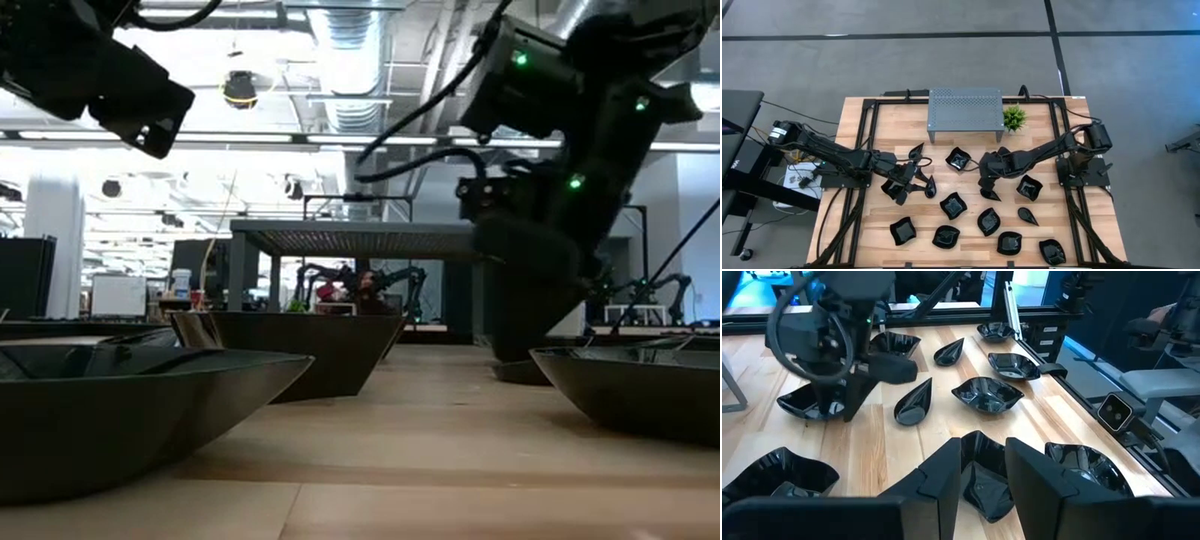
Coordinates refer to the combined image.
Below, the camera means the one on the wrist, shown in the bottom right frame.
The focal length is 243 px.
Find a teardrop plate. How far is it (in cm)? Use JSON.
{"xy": [912, 401], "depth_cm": 35.6}
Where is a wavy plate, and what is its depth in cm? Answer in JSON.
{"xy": [983, 484], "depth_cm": 27.1}
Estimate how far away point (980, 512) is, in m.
0.243
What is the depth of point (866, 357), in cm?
26.8
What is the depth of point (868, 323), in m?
0.267
